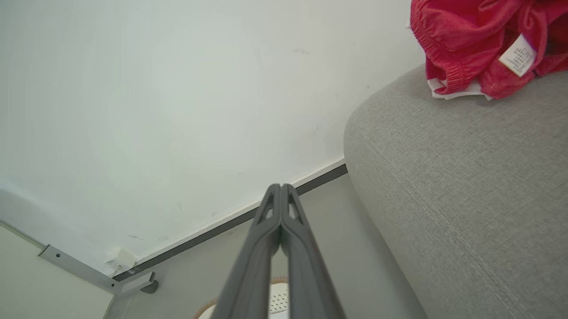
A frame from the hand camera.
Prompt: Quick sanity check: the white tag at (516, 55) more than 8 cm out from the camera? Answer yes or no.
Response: yes

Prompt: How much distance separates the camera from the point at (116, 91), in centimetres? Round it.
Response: 56 cm

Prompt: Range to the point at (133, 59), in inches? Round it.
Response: 21 in

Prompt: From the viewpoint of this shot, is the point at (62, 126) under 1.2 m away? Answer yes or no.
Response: yes

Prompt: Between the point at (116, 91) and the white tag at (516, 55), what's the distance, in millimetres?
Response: 769 mm

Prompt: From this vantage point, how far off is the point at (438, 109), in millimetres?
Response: 258 mm

